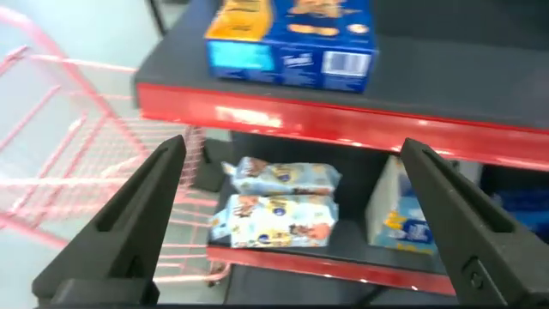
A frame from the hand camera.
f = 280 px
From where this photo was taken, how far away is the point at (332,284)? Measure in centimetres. 95.6 centimetres
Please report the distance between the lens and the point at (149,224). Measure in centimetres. 8.9 centimetres
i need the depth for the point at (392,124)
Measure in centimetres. 28.0 centimetres
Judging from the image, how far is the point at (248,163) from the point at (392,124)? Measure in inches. 15.6 inches
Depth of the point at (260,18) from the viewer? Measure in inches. 11.2 inches
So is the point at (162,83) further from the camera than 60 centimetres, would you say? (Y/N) N
